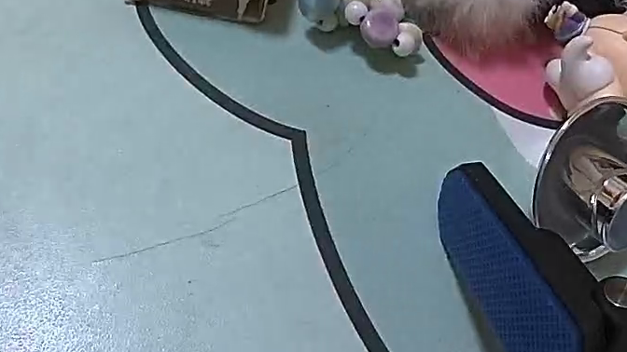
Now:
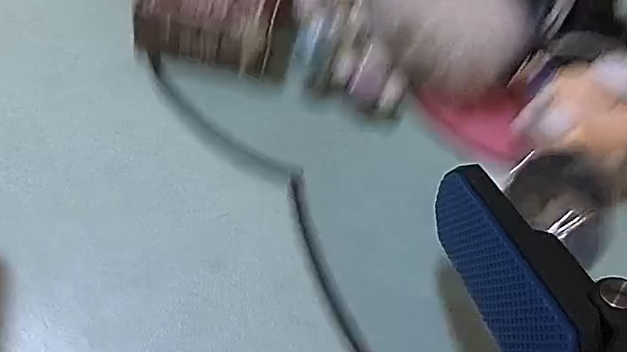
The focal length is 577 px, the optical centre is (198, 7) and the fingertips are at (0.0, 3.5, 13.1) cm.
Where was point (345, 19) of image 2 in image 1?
out of view
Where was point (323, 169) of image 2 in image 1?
[328, 129]
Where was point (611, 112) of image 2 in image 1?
out of view
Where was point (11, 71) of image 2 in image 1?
out of view
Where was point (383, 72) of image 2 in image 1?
[395, 19]
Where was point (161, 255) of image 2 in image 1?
[146, 231]
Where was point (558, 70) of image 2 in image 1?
[588, 21]
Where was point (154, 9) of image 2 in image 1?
out of view
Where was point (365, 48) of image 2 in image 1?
out of view
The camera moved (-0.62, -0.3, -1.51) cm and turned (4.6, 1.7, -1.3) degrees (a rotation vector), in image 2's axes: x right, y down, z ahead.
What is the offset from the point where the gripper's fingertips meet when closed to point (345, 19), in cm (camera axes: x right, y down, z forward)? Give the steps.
Same point in image 1: out of view, so can't triangulate
Depth by eye: about 15.9 cm
Right of the camera: about 4.2 cm
Down from the camera: about 0.3 cm
Offset = (right, down, depth) - fingertips = (4.2, 0.3, 15.9) - (0.0, 3.5, 13.1) = (4.2, -3.2, 2.8) cm
Between the fingers? no
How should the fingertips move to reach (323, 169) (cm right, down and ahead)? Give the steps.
Same point in image 1: (328, 129)
Lens distortion: too large to triangulate
Depth by eye: about 14.2 cm
Right of the camera: about 3.2 cm
Down from the camera: about 4.2 cm
Offset = (right, down, depth) - fingertips = (3.2, 4.2, 14.2) - (0.0, 3.5, 13.1) = (3.2, 0.7, 1.1) cm
Between the fingers? maybe
